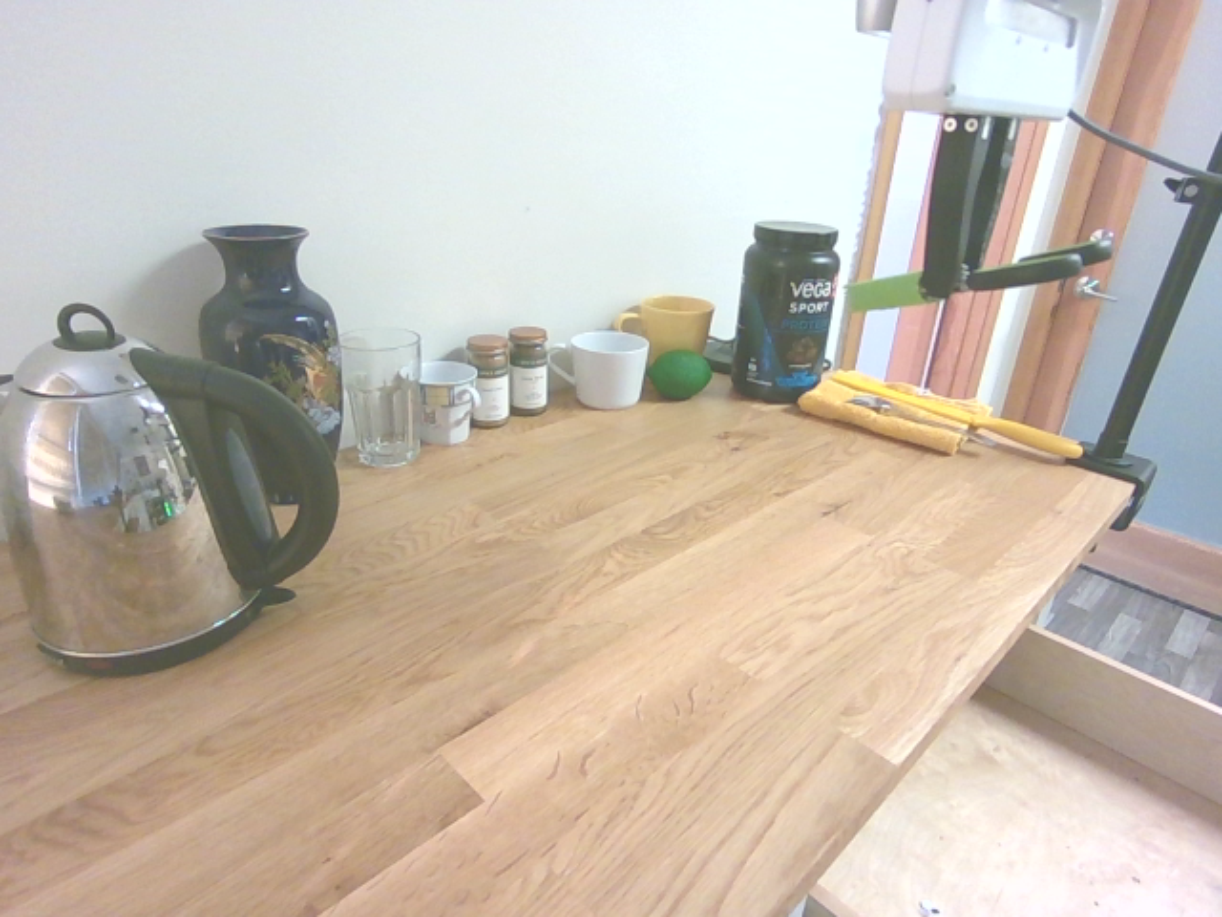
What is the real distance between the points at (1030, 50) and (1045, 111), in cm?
5.8
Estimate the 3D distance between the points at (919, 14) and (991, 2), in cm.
3.3
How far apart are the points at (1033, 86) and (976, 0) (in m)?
0.105
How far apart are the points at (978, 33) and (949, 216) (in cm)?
11.1
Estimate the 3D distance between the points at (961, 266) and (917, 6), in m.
0.152
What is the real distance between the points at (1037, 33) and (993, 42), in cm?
6.6
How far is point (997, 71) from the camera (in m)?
0.380
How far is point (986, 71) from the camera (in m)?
0.370
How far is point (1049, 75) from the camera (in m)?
0.430
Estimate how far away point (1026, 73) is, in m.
0.406
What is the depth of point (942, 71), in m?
0.354
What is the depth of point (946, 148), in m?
0.427
